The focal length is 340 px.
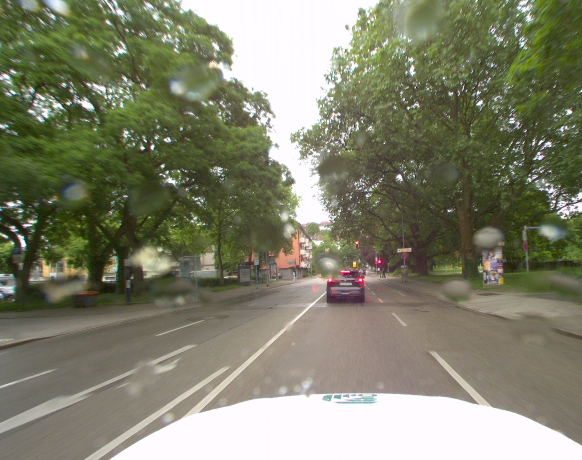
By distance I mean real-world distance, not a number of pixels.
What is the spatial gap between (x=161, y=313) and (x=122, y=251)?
494 inches

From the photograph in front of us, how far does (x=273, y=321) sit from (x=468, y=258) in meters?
22.0

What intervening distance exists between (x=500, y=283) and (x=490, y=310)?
9.47m

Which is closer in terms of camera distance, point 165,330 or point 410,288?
point 165,330

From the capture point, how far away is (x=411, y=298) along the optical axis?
16629mm

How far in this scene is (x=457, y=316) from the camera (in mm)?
10018

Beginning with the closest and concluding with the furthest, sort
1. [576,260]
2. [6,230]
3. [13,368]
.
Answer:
[13,368], [576,260], [6,230]

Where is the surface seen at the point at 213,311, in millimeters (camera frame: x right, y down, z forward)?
(-3203, 3521, 15036)

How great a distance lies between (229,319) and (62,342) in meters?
4.39

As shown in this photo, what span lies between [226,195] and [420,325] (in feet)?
67.3

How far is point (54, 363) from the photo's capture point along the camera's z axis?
6859mm

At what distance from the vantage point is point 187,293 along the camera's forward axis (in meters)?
26.1

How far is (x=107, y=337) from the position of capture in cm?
945

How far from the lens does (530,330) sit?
7006 millimetres

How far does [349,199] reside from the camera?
34.9m

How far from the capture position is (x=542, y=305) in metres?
10.3

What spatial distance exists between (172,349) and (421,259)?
42128 millimetres

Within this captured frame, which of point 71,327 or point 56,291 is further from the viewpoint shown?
point 56,291

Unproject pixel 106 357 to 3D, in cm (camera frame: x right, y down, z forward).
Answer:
(-353, 249, 706)

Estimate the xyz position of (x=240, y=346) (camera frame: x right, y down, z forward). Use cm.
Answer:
(-98, 234, 692)

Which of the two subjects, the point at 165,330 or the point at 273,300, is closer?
the point at 165,330

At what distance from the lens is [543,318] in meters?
7.83

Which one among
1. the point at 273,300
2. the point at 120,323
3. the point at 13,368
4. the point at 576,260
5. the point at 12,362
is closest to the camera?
the point at 13,368
